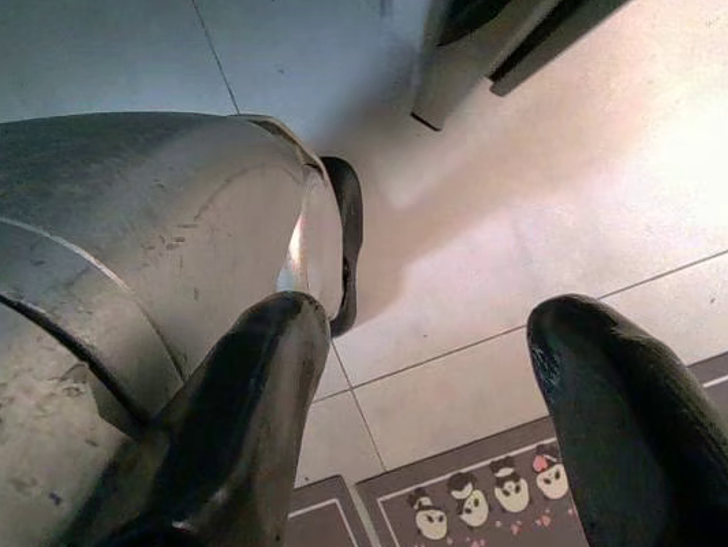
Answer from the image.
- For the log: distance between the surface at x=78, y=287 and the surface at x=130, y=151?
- 4.8 cm
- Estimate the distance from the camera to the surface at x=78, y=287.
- 8.9 cm
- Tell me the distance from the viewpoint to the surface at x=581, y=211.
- 57.9 cm
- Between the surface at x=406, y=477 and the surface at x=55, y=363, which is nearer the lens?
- the surface at x=55, y=363
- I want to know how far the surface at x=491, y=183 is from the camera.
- 58.1 cm
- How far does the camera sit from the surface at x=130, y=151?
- 12.6 cm
